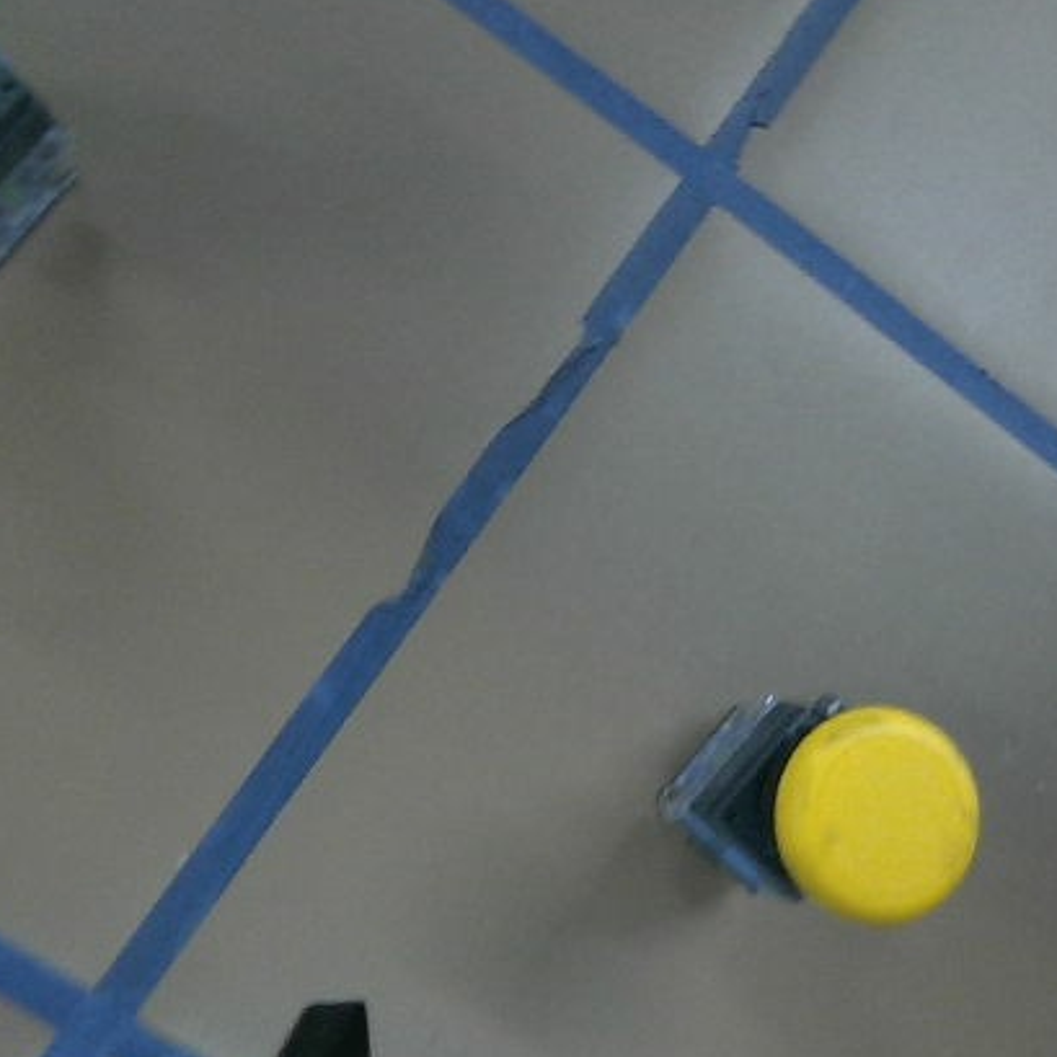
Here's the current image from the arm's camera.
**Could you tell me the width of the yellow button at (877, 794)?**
Probably around 3.7 cm.

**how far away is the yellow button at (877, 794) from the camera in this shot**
It's about 21.2 cm away.

